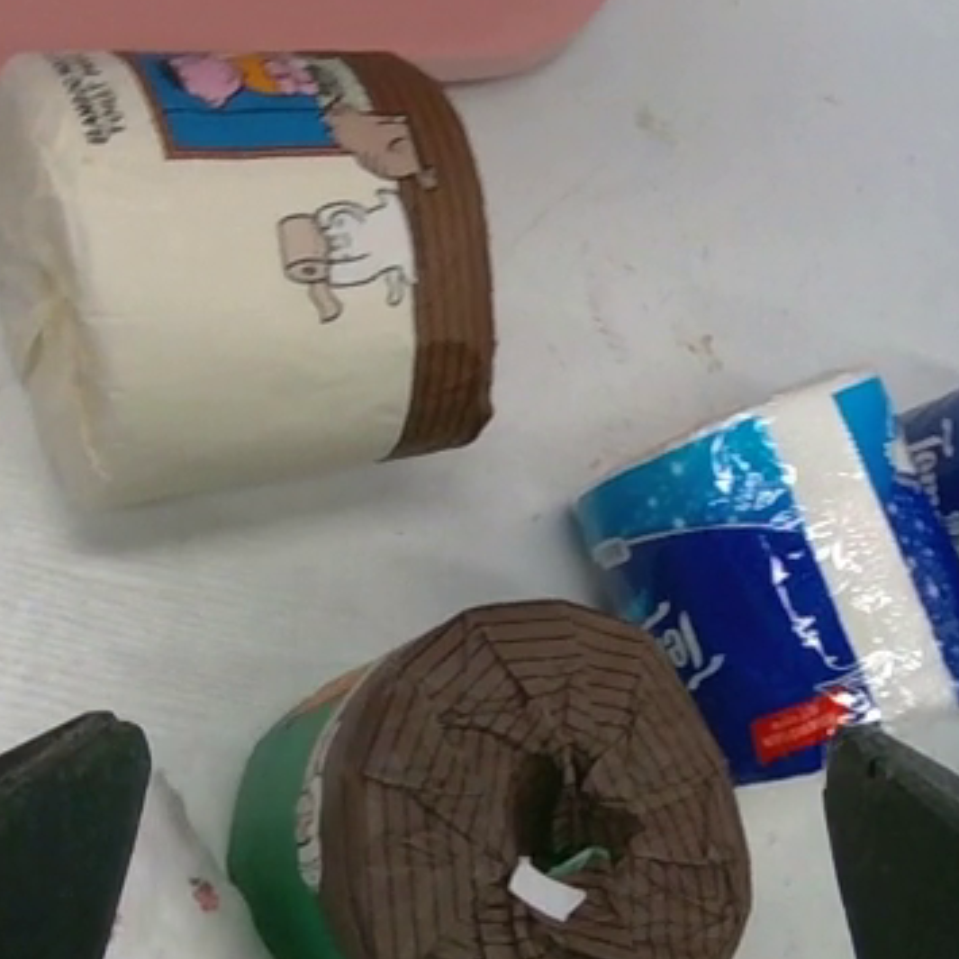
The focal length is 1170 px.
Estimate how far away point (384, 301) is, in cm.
30.5
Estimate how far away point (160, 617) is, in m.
0.361
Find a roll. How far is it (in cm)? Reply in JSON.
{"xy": [233, 201], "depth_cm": 28.2}
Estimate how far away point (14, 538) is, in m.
0.346
